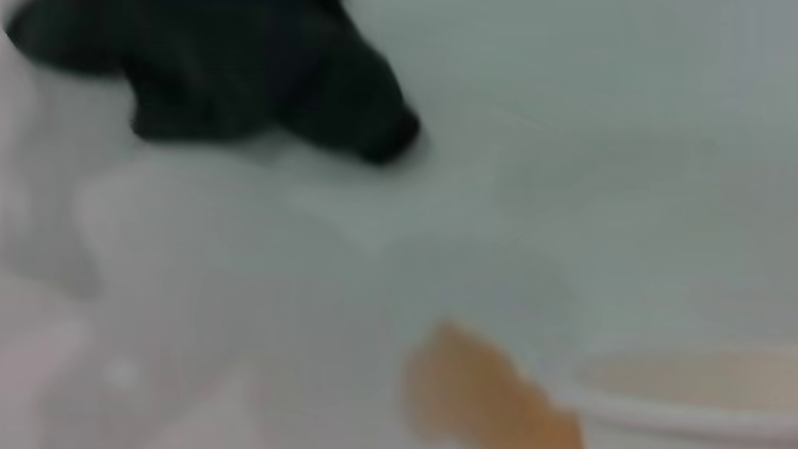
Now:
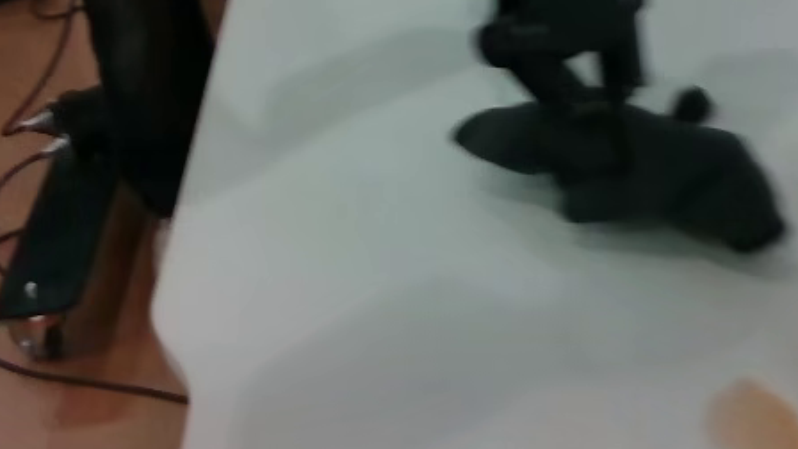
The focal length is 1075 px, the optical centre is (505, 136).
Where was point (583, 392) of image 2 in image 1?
[243, 397]
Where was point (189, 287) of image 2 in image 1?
out of view
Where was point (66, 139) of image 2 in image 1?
out of view
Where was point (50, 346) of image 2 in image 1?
out of view
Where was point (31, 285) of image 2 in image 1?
out of view
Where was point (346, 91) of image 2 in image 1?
out of view
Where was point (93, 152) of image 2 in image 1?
out of view
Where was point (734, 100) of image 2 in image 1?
out of view
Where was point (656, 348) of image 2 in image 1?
[330, 308]
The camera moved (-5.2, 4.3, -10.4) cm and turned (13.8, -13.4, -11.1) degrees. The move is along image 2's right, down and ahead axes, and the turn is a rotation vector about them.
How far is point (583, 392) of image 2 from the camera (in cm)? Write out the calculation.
In image 1: (243, 397)
Lens distortion: small
Without the rotation = (243, 397) rotated by (-13.8, 13.4, 11.1) degrees = (415, 642)
Disparity in y = 642 - 392 = 250 px
Pixels from centre = 642 - 136 = 506 px
Depth = (focal length * move down - pixels from centre * move ahead) / disparity = (1075 * 4.3 - 506 * (-10.4)) / 250 = (4622.5 - (-5262.4)) / 250 = 9884.9 / 250 = 39.5 cm
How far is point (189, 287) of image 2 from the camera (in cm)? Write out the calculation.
In image 1: out of view, so can't triangulate
Depth by eye: about 45.9 cm
